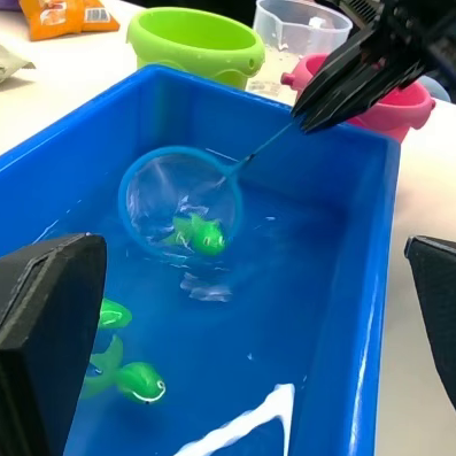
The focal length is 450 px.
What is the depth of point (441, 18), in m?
0.234
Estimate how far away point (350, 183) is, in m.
0.304
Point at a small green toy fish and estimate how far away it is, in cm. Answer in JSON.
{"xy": [199, 233], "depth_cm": 26.6}
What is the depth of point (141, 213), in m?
0.267
